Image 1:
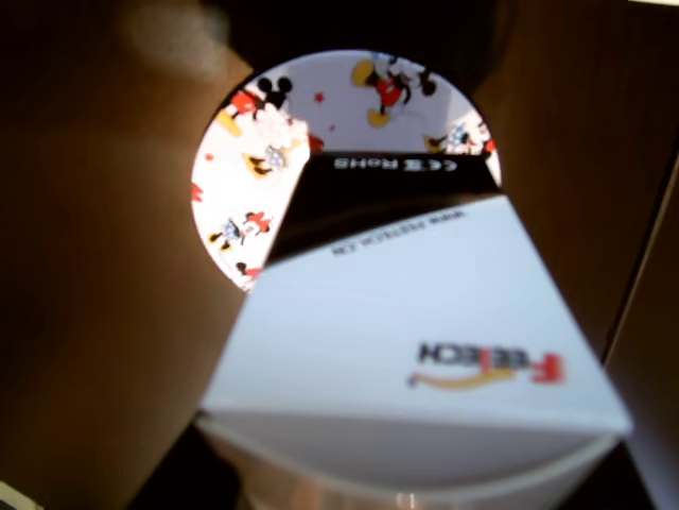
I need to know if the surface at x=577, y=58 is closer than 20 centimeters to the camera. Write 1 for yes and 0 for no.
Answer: 1
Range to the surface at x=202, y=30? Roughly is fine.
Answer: 10 centimeters
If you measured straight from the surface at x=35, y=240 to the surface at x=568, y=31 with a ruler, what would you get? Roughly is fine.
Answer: 25 centimeters
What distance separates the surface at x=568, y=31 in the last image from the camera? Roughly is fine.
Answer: 10 centimeters
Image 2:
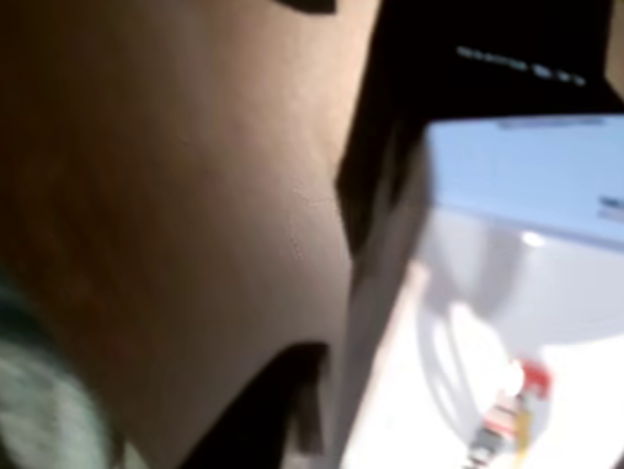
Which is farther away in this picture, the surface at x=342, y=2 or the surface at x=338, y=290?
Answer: the surface at x=338, y=290
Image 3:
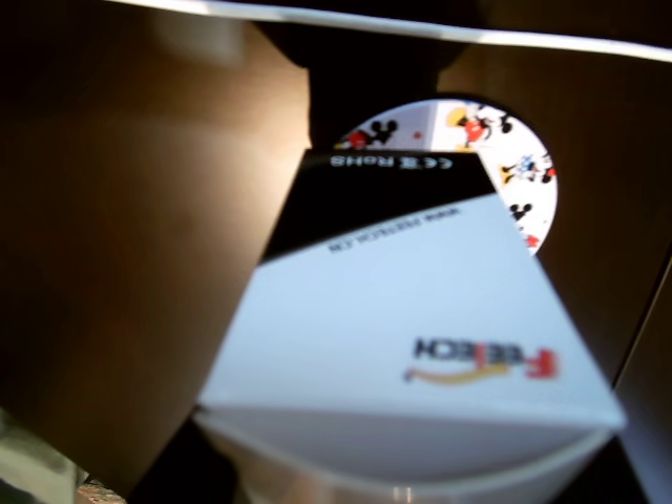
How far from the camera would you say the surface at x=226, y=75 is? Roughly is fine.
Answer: 12 centimeters
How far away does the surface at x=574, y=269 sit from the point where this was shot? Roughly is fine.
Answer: 16 centimeters
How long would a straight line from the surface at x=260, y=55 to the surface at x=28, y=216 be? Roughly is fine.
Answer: 16 centimeters
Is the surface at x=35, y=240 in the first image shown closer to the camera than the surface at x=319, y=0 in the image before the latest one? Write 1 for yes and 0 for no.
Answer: 0
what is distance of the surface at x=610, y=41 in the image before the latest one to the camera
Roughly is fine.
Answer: 10 centimeters
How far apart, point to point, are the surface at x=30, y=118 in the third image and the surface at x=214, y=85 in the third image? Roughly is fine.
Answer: 9 centimeters
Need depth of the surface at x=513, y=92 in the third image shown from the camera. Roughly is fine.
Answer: 12 centimeters
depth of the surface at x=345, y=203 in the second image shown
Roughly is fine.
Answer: 13 centimeters
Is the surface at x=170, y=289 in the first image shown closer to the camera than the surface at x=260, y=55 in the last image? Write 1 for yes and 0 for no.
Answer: 0
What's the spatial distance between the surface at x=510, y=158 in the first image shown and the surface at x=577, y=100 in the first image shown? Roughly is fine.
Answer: 3 centimeters
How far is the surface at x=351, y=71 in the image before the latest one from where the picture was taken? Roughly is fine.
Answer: 11 centimeters
